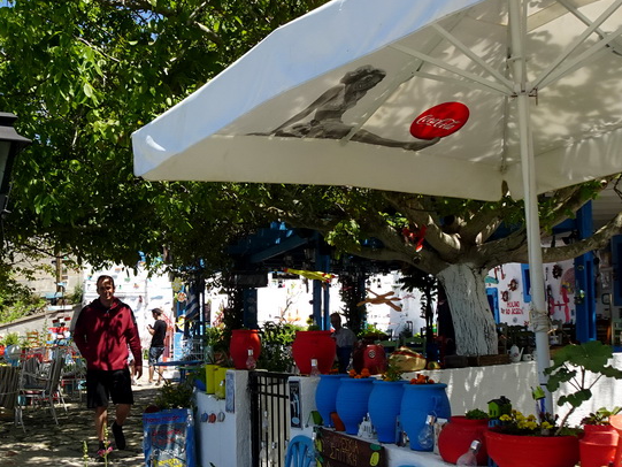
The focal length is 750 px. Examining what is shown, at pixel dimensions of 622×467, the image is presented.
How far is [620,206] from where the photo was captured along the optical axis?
1186 cm

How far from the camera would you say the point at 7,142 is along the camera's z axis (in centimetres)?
320

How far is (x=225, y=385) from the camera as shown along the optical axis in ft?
20.4

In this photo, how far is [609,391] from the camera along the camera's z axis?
5682mm

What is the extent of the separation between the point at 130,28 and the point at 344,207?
2455 mm

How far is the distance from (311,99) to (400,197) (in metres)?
2.55

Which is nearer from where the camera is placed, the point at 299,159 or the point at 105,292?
the point at 299,159

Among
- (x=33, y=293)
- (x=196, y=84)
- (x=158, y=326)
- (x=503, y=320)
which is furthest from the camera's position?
(x=33, y=293)

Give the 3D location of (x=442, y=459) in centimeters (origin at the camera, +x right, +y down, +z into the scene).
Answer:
(61, 106, 354)

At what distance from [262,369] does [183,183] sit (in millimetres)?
1689

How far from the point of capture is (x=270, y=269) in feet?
47.1

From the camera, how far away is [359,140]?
175 inches

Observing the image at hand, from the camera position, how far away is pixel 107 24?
6808mm

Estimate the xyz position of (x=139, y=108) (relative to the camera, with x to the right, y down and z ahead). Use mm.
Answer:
(-1273, -921, 5524)

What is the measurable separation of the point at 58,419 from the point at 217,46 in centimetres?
663

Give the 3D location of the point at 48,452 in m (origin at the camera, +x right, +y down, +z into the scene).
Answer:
(-2.94, 2.46, 8.08)

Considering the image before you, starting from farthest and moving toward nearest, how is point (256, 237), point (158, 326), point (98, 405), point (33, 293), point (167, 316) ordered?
point (33, 293) > point (167, 316) > point (158, 326) > point (256, 237) > point (98, 405)

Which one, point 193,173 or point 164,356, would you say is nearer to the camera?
point 193,173

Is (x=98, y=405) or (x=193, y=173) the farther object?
(x=98, y=405)

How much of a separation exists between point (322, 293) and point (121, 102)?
26.6 ft

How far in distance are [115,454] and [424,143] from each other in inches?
180

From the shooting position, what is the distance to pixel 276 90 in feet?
9.19

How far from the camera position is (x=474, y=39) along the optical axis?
3968 millimetres
